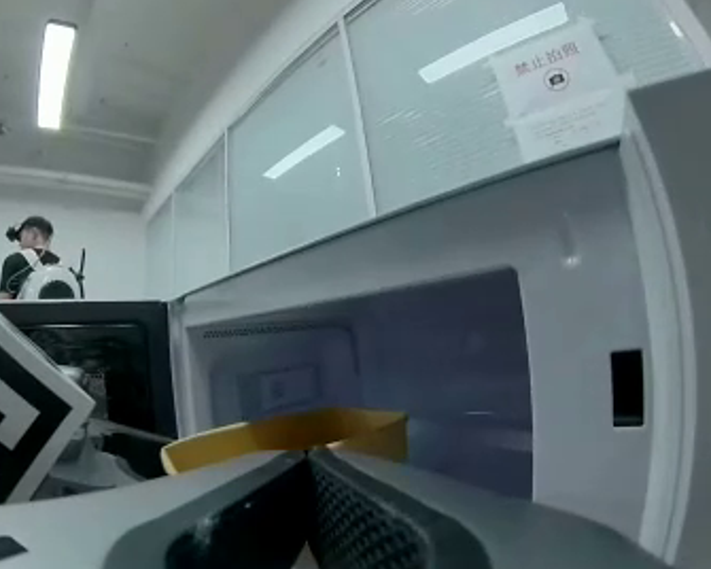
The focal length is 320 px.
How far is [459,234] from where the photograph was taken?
117 millimetres

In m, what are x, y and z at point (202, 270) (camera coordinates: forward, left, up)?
(2.072, 1.057, 0.099)

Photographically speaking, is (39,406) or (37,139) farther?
(37,139)

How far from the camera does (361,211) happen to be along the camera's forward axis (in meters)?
1.156

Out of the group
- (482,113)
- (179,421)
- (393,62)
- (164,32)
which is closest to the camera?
(179,421)

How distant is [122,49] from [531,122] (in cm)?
319.9

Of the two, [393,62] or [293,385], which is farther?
[393,62]

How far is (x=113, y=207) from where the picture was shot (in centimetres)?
299.2

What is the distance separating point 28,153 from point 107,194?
986 mm

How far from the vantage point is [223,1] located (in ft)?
6.206

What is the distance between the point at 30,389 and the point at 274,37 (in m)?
2.176

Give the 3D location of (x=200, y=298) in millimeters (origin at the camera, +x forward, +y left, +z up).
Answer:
(244, 127, -11)

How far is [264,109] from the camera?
164.0cm

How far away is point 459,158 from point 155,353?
0.943 metres

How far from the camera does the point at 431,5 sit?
96.7 cm

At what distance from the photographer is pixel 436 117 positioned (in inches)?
38.26

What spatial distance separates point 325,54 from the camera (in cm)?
132.6

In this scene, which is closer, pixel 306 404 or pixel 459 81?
pixel 306 404

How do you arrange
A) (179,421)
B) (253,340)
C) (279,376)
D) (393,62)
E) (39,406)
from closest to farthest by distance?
(39,406)
(179,421)
(253,340)
(279,376)
(393,62)

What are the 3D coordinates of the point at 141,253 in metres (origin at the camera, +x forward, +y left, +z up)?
(3.170, 2.427, 0.363)

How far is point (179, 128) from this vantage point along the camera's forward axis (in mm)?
2567

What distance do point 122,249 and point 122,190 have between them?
0.668 metres

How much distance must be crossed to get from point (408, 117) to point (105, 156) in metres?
3.586
